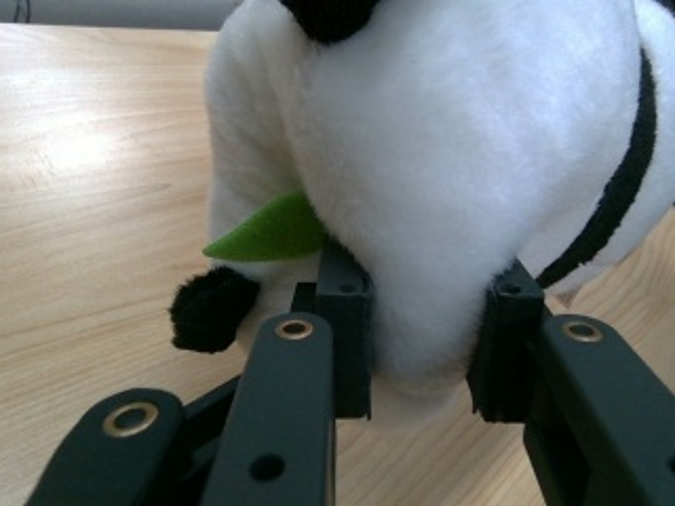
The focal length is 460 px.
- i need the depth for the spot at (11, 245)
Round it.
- Approx. 0.21 m
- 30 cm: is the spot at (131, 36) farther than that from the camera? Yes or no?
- Yes
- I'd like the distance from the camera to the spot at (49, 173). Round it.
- Approx. 0.25 m
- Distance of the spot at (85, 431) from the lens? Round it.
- Approx. 0.06 m
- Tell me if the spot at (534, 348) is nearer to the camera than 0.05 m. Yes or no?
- No
